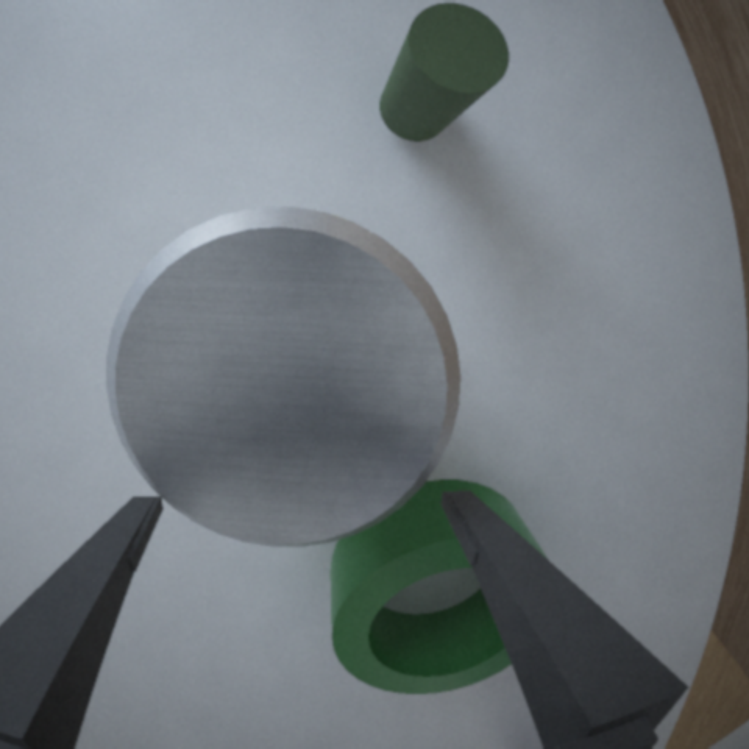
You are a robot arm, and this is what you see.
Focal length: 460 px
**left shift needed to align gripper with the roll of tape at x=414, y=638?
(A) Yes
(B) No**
B

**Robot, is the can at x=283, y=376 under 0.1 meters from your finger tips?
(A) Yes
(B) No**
A

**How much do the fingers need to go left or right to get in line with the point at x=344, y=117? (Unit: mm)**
right by 18 millimeters

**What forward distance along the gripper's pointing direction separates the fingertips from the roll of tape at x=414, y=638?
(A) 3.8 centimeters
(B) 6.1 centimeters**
B

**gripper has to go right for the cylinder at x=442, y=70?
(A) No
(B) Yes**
B

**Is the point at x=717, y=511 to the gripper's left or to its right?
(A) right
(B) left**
A

